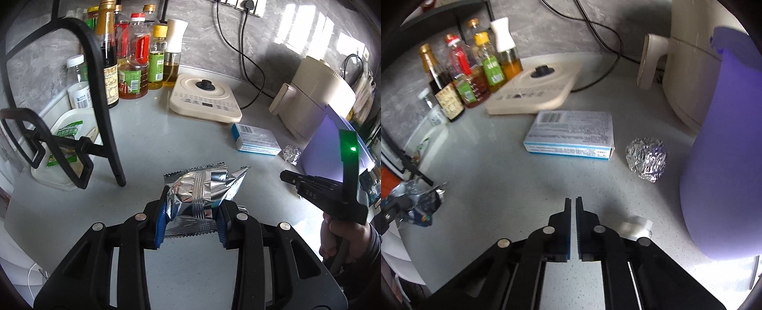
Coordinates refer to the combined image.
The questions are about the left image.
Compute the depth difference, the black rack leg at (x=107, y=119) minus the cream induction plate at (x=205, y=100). -22.7 cm
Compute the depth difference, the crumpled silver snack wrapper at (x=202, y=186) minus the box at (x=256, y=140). -17.5 cm
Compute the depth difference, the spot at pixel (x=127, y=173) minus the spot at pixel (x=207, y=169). 8.7 cm
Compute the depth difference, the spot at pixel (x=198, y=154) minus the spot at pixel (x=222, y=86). -16.3 cm
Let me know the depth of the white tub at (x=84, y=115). 24.0 cm
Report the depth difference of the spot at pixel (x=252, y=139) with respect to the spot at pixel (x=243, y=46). -7.5 cm
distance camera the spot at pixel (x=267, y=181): 24.0 cm
